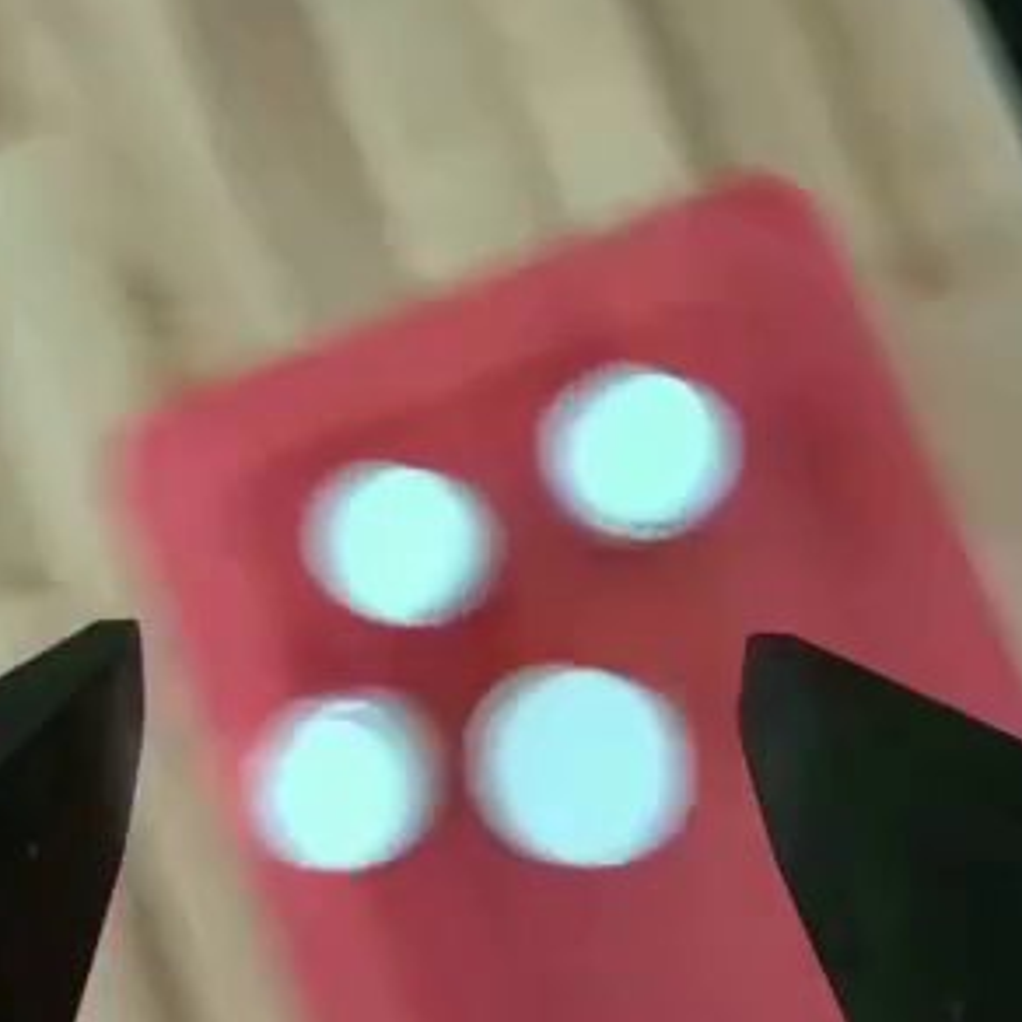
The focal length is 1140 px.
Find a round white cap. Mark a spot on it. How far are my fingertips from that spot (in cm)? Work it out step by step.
Where the fingertips would meet: at (464, 694), depth ~ 11.0 cm
Round white cap: at (579, 747), depth ~ 25.9 cm
Forward = object depth - fingertip depth = 25.9 - 11.0 = 14.9 cm
Right of the fingertips ~ 4.0 cm
Down from the fingertips ~ 3.8 cm
Total distance = sqrt(forward**2 + right**2 + down**2) = sqrt(14.9**2 + 4.0**2 + 3.8**2) = 15.9 cm
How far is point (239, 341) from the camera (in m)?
0.350
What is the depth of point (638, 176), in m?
0.338
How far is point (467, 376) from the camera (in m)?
0.340
